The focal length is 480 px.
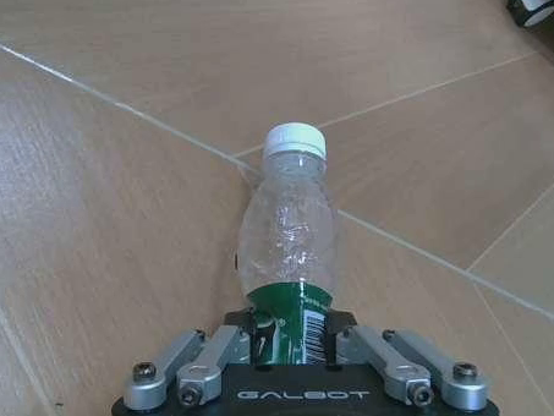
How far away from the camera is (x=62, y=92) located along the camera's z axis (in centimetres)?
23.2

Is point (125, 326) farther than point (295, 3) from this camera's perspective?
No

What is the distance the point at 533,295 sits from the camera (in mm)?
397

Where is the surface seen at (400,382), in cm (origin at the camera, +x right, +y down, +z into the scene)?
(3.4, 4.9, 13.3)

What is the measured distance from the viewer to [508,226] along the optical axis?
41.8 cm

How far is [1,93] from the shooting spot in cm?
21.5

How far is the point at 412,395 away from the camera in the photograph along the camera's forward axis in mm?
131

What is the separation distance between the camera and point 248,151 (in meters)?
0.286

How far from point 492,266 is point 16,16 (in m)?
0.362

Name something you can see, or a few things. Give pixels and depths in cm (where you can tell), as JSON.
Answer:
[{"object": "floor", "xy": [62, 197], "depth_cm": 21.1}, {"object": "bottle", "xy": [290, 244]}]

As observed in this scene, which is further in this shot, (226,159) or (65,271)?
(226,159)

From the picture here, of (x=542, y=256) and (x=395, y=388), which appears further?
(x=542, y=256)

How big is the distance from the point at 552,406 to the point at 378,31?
33.1cm

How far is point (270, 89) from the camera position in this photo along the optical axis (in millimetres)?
317

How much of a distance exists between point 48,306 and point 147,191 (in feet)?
0.239

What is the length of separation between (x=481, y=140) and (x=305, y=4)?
209 millimetres

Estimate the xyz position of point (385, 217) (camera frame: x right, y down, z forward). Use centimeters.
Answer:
(7.5, 0.7, 33.1)

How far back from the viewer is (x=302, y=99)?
13.04 inches
